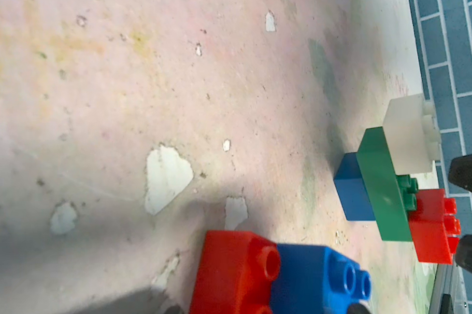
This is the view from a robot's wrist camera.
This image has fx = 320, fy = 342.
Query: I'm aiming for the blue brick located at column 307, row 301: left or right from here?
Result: right
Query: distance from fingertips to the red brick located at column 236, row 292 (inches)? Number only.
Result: 0.5
